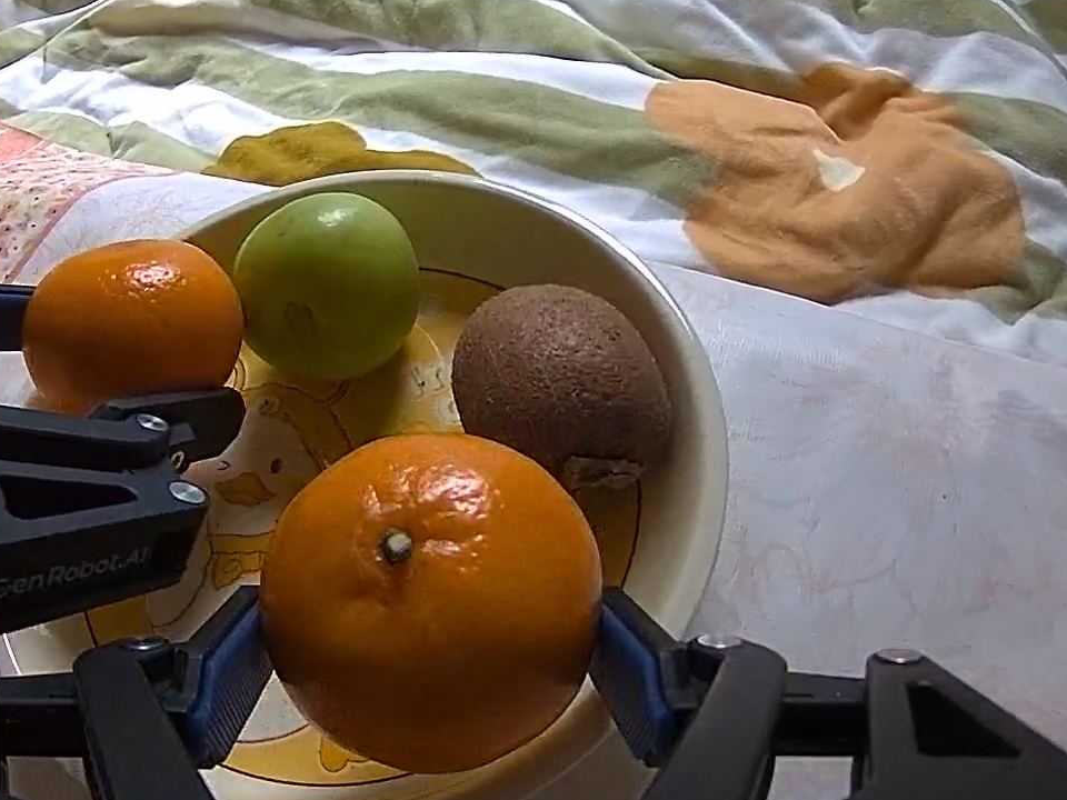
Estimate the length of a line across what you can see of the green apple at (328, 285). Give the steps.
Physical span ≈ 5.2 cm
Edge pixels: (309, 196), (348, 378)
Span in pixels = √((348 − 309)² + (378 − 196)²) = 186 px
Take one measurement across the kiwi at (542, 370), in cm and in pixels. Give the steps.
Physical span ≈ 5.9 cm
Edge pixels: (466, 326), (668, 442)
Span in pixels = √((668 − 466)² + (442 − 326)²) = 233 px
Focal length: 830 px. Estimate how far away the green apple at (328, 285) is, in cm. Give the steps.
Depth = focal length × physical span ÷ span in pixels = 830 × 5.2 ÷ 186 = 23.2 cm
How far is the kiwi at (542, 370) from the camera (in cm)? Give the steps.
Depth = focal length × physical span ÷ span in pixels = 830 × 5.9 ÷ 233 = 21.0 cm
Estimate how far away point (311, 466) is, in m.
0.236
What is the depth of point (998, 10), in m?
0.517
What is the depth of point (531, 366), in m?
0.194
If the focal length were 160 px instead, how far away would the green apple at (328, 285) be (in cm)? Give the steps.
Depth = focal length × physical span ÷ span in pixels = 160 × 5.2 ÷ 186 = 4.5 cm
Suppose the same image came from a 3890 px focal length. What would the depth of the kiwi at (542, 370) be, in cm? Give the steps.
Depth = focal length × physical span ÷ span in pixels = 3890 × 5.9 ÷ 233 = 98.5 cm
